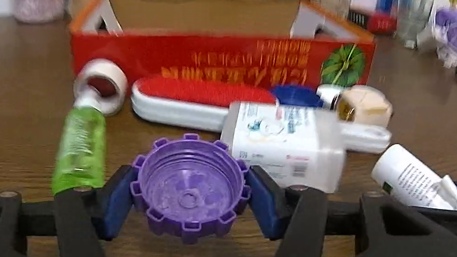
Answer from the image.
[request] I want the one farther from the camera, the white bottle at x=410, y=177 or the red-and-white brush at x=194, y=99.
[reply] red-and-white brush
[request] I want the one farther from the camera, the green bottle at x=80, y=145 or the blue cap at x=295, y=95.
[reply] blue cap
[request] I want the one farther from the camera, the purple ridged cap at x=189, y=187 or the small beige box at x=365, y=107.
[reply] small beige box
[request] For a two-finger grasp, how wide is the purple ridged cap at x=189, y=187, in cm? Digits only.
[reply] 4.6
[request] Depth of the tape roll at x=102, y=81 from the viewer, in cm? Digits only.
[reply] 30.8
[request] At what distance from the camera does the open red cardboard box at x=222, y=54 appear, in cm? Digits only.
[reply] 33.3
